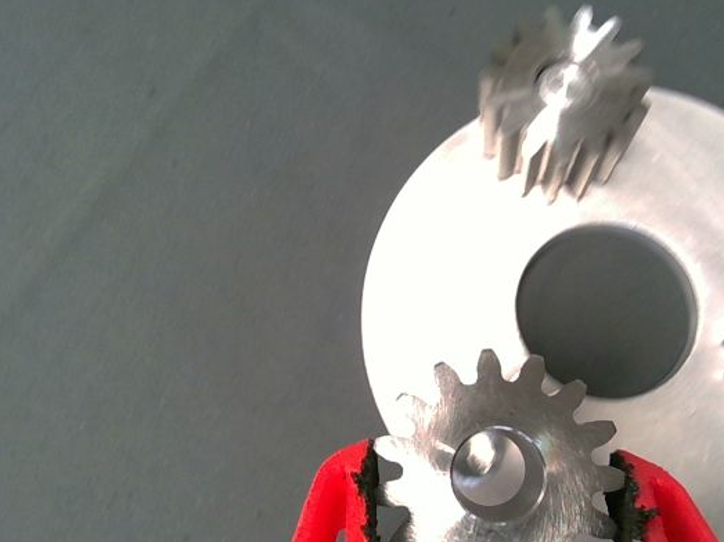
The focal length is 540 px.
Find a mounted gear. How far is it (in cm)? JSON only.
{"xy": [508, 494], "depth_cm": 8.4}
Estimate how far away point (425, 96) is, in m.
0.167
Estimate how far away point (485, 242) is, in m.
0.151
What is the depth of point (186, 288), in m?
0.161
